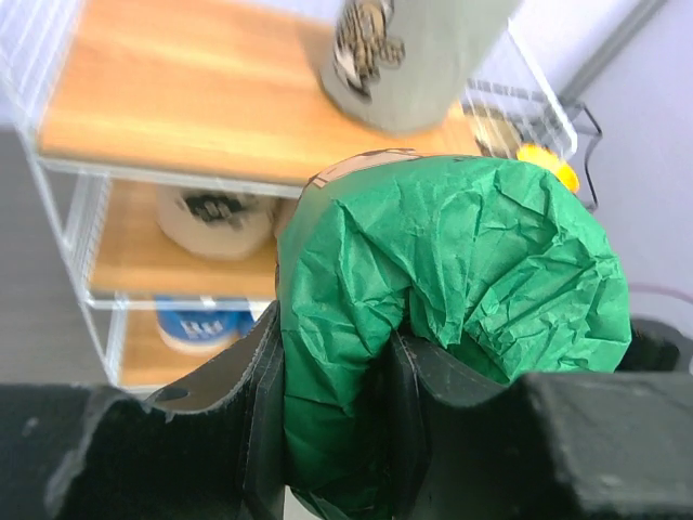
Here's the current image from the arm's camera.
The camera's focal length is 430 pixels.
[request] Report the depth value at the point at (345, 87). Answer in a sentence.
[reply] The point at (345, 87) sits 0.283 meters from the camera.
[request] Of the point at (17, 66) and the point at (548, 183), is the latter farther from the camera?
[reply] no
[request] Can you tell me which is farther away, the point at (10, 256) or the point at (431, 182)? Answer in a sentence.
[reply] In this photo, of the point at (10, 256) and the point at (431, 182), the more distant one is the point at (10, 256).
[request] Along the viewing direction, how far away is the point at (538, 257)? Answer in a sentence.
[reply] From where the picture was taken, the point at (538, 257) is about 0.105 meters away.
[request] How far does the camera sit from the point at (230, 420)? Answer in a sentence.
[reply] Seen from the camera, the point at (230, 420) lies at a depth of 0.065 meters.
